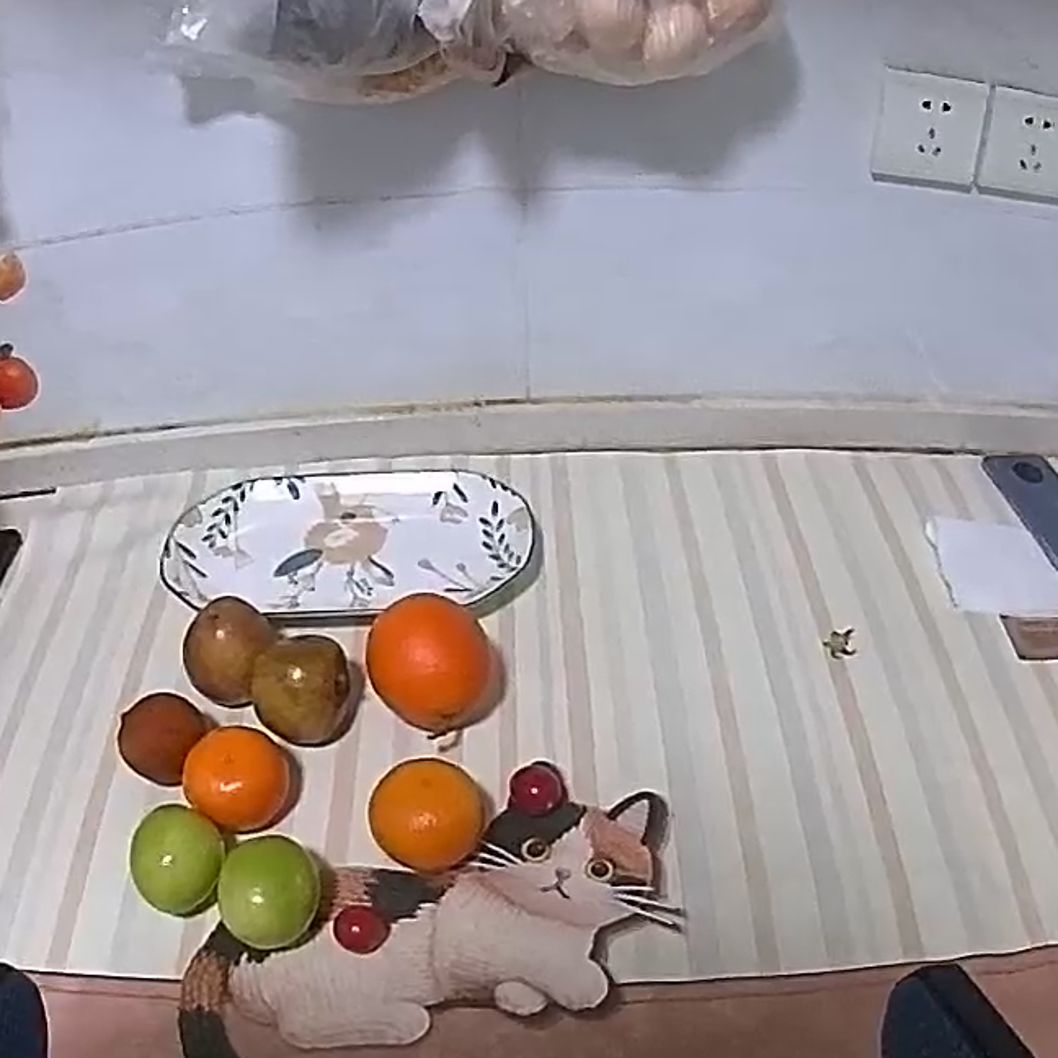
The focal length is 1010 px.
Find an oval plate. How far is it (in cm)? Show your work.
Pixel: (222, 549)
Opposite edges: (162, 552), (542, 547)
Apparent size = √((542 − 162)² + (552 − 547)²) = 380 px
Physical size ≈ 28.7 cm
Distance = focal length × physical size / apparent size = 1010 × 28.7 / 380 = 76.3 cm
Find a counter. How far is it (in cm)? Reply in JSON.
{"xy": [797, 637], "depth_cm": 67.8}
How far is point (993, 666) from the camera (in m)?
0.65
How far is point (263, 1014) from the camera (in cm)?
51.2
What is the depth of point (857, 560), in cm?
72.7
